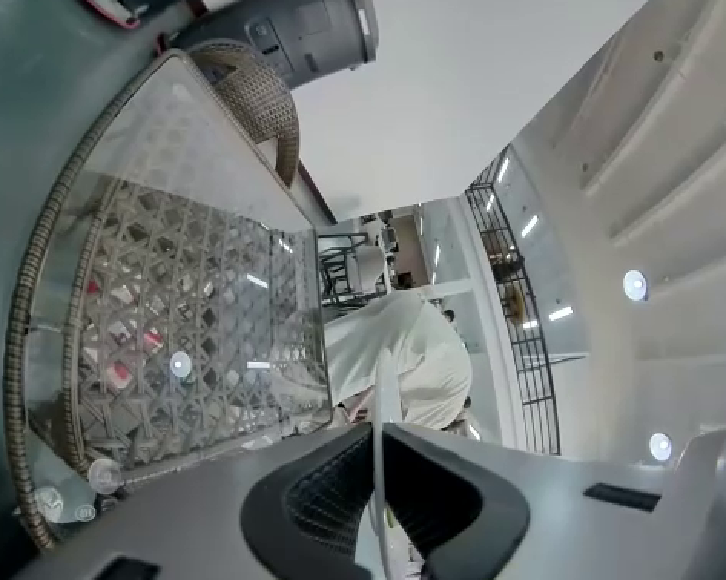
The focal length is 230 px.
<question>Of the two, point (x=402, y=143) and point (x=412, y=100), which one is farther back?</question>
<answer>point (x=402, y=143)</answer>
<question>How far away from the viewer does point (x=498, y=332) sit? (Unit: centimeters) Leave out the unit.</question>
<answer>375</answer>
<question>From where this photo was taken, how far away is point (x=327, y=191)? (Unit: centimeters) Leave out the unit.</question>
<answer>267</answer>
<question>Can you estimate how far point (x=419, y=152) is from point (x=402, y=143)? (Unit: centimeters) Leave out the unit.</question>
<answer>24</answer>
